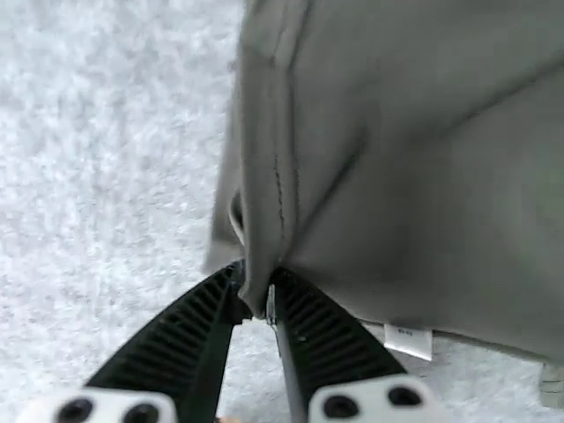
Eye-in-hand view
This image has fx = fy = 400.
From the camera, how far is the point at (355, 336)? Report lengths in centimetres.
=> The point at (355, 336) sits about 9.2 centimetres away.
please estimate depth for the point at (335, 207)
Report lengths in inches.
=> The depth is 6.4 inches.
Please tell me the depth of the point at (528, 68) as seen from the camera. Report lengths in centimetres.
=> Maybe 12.9 centimetres.
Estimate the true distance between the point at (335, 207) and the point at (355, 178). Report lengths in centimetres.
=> 1.5 centimetres
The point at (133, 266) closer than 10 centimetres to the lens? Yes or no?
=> no
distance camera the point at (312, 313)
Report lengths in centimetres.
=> Maybe 10.1 centimetres.
